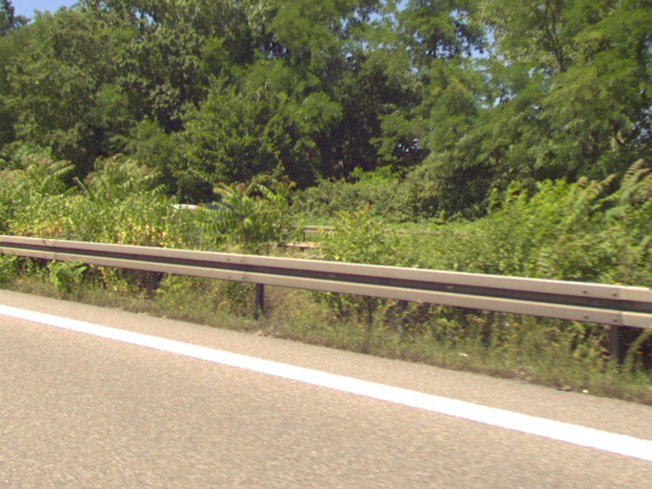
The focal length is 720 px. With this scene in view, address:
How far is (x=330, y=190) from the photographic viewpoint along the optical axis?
39.9 metres

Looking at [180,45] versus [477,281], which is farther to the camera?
[180,45]

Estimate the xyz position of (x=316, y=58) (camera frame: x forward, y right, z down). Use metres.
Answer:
(45.06, -0.62, -11.58)

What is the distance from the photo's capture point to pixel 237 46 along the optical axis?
51930 mm

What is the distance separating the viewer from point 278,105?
42475mm

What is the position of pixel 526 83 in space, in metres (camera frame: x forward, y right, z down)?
(32.25, 8.97, -7.02)

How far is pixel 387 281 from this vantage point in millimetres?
6915

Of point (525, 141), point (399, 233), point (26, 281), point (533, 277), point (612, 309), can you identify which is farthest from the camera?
point (525, 141)

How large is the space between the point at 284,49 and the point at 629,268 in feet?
160

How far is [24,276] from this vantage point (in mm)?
12021

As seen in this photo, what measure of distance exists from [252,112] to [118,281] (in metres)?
31.5

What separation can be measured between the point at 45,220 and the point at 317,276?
235 inches

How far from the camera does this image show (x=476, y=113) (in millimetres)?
33698

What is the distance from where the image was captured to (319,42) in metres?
45.3

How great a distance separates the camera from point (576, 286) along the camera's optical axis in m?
5.80

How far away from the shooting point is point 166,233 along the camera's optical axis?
993cm

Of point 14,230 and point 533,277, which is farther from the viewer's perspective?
point 14,230

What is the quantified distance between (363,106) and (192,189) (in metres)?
13.3

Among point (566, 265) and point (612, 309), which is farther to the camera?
point (566, 265)

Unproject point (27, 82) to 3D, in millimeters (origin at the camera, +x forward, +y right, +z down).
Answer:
(50531, -21894, -11460)

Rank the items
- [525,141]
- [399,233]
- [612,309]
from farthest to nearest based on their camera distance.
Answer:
[525,141], [399,233], [612,309]

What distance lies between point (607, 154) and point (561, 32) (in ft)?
22.3

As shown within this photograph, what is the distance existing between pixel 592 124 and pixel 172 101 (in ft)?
100.0
